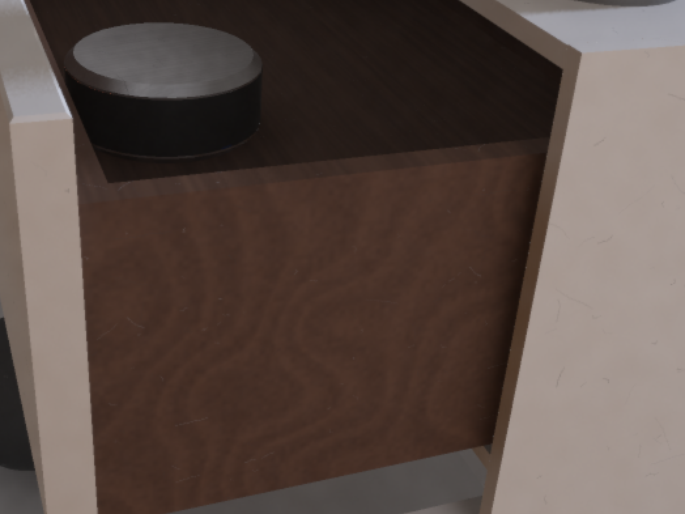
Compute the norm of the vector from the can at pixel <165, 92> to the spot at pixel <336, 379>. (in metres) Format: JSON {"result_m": 0.193}
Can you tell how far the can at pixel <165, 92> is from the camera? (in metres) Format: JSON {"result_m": 0.420}
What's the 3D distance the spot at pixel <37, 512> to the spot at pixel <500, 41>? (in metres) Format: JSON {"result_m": 0.359}
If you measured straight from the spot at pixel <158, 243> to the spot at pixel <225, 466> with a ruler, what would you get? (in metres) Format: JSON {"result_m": 0.070}
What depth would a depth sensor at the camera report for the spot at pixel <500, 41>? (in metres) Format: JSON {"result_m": 0.603}
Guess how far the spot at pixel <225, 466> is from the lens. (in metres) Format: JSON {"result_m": 0.270}
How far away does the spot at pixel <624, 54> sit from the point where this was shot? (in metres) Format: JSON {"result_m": 0.237}
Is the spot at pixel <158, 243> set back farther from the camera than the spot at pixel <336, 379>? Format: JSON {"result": false}
